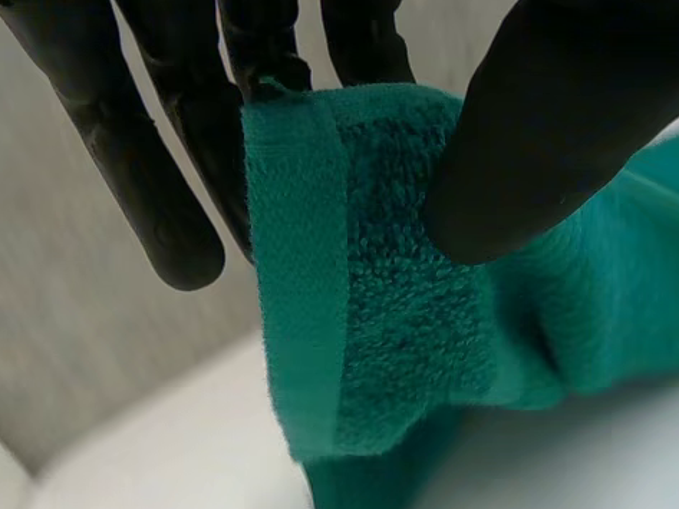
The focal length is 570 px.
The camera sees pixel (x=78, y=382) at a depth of 637 millimeters.
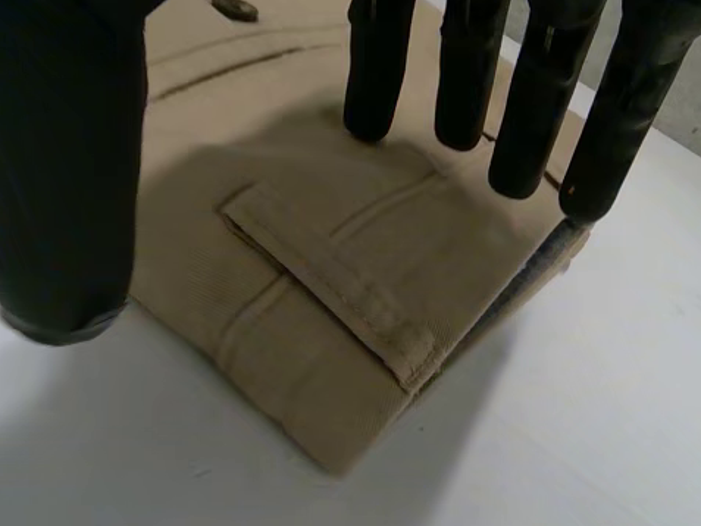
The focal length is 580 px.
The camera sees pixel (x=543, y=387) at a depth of 182 millimeters.
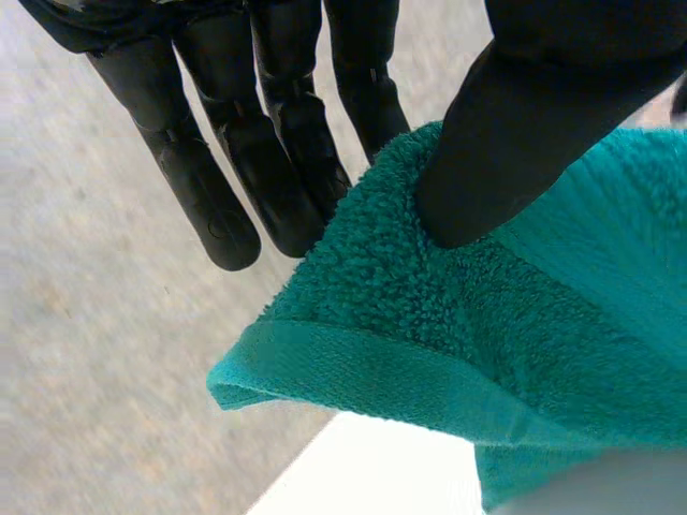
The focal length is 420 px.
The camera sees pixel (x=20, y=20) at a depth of 554 millimeters.
